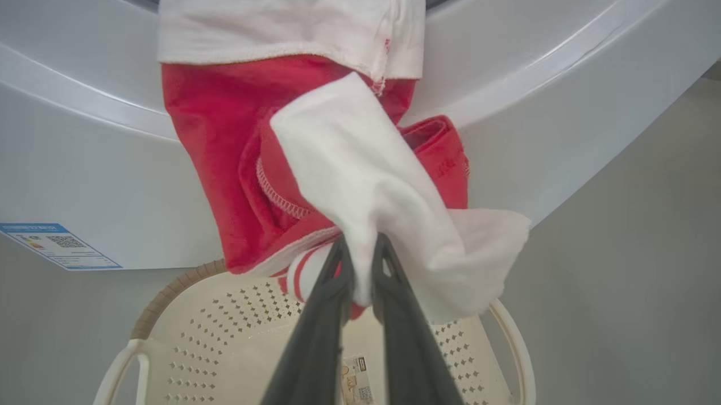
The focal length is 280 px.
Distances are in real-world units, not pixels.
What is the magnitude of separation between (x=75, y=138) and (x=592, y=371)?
0.614 metres

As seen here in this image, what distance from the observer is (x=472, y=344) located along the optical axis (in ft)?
0.790

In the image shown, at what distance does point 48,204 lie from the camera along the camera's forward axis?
232 millimetres

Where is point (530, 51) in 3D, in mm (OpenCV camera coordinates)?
(106, -95, 170)

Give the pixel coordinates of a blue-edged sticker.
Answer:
(58,246)

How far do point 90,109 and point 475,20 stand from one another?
0.247m

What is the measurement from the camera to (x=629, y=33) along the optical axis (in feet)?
0.497

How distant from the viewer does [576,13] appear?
151mm

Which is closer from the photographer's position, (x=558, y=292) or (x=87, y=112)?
(x=87, y=112)

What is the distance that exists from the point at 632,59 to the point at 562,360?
38.9cm

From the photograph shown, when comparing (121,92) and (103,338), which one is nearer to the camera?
(121,92)

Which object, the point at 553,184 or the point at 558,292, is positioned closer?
the point at 553,184

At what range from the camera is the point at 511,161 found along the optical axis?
24.7 centimetres

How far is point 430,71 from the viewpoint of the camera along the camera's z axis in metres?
0.184

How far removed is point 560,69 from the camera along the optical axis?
0.171m

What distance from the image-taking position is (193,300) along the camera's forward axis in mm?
268

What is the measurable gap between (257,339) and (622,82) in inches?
16.41

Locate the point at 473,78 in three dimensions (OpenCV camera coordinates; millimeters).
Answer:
(76, -84, 187)
